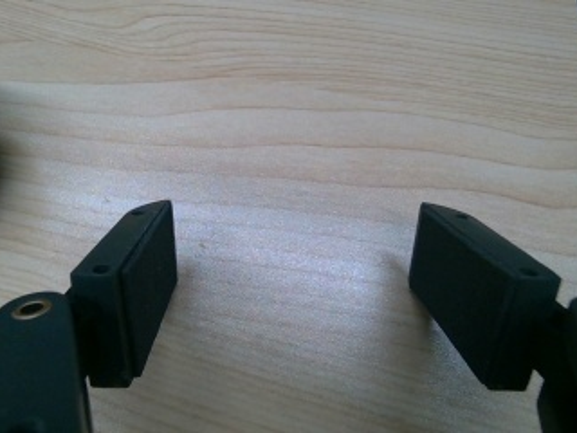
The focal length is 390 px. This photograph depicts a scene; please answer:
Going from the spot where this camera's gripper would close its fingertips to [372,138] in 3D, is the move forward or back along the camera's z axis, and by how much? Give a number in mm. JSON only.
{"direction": "forward", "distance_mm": 21}

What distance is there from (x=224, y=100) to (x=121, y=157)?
4.1 centimetres

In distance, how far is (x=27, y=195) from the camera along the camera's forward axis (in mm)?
114

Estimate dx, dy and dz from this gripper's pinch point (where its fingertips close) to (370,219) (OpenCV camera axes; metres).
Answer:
(0.023, -0.006, 0.006)

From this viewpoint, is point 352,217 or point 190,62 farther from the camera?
point 190,62

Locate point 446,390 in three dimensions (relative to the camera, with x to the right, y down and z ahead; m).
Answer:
(0.038, 0.042, 0.097)

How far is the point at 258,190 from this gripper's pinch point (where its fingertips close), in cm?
2.0

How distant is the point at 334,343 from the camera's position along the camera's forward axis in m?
0.10

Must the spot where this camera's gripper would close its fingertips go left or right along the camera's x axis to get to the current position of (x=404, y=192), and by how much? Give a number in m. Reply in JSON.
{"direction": "right", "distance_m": 0.035}

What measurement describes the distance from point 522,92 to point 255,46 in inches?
3.97

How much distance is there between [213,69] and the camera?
0.14 meters

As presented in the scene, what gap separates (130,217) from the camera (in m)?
0.08

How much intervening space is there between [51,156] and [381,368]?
0.12 metres

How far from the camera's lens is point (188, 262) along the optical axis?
108 mm

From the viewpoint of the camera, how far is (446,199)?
124 millimetres

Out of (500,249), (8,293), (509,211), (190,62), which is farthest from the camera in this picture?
(190,62)

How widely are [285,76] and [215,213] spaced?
0.06 metres

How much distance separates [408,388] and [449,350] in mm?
15

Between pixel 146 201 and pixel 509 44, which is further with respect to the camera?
pixel 509 44

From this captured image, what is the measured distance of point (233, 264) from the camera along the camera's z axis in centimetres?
10.9

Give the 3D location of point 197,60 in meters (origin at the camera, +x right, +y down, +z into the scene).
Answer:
(-0.035, -0.059, 0.147)

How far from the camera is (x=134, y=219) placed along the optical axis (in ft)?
0.26

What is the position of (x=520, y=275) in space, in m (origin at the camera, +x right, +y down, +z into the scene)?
(0.037, 0.009, 0.065)

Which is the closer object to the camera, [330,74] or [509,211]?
[509,211]

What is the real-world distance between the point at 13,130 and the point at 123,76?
0.04 m

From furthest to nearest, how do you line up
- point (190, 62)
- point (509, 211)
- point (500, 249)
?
point (190, 62)
point (509, 211)
point (500, 249)

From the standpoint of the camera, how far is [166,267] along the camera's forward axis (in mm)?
85
